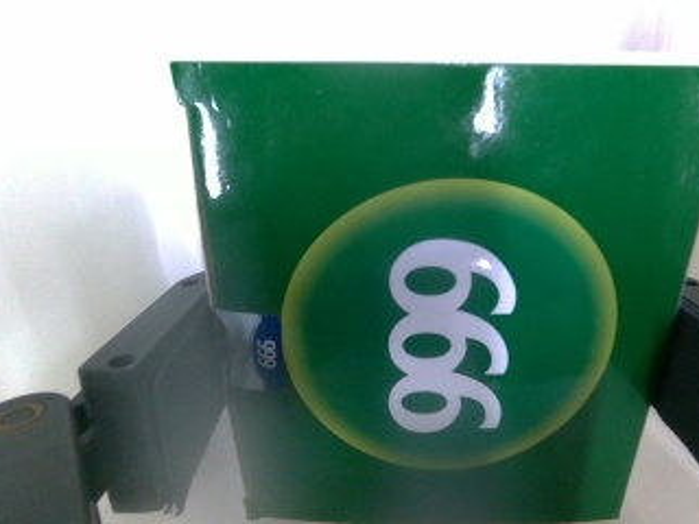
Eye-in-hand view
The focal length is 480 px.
Seen from the camera, the surface at 479,143 lies at a depth of 6.3 cm.
Depth-wise, of the surface at 676,461 and the surface at 608,450, the nearer is the surface at 608,450.
When the surface at 173,396 and the surface at 68,29 are compared by distance to the camera, the closer is the surface at 173,396.
Along the camera's viewing axis, the surface at 350,267 is 7.1 cm out.
The depth of the surface at 348,234 is 7.0 cm.
Straight-line distance, the surface at 348,234 to the surface at 479,143: 2.2 cm.
